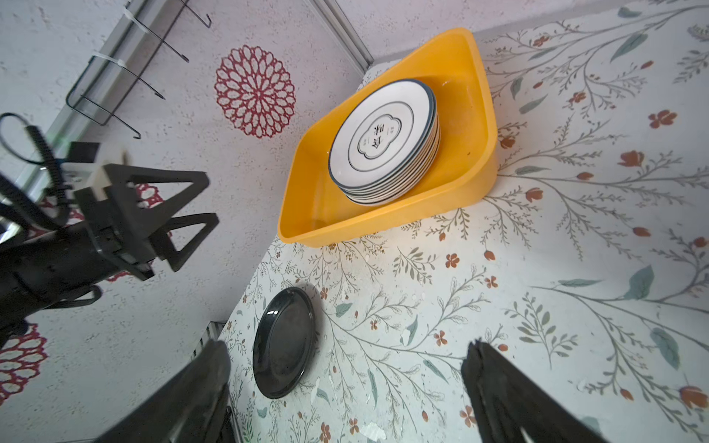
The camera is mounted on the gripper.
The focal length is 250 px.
Find the difference in distance from the camera, point 450,15 versus point 66,244. Use cm. Answer in a sentence. Answer: The gap is 22.6 centimetres.
Find the difference in distance from the camera, point 255,350 versus point 548,294. Use cm. Answer in a sentence. Answer: The gap is 20.4 centimetres.
Find the difference in distance from the camera, point 394,130 versus point 531,256. Use cm. Answer in a sentence. Answer: The gap is 12.6 centimetres.
Is the camera more than 82 centimetres away from point 391,132? Yes or no? Answer: no
What's the as-the-crow-flies distance from point 391,132 to point 66,244, in cm? Answer in a sentence. Answer: The distance is about 36.8 centimetres.
how far away is point 531,256 from point 450,15
Use cm. Tell me briefly. Answer: Around 42.3 centimetres.
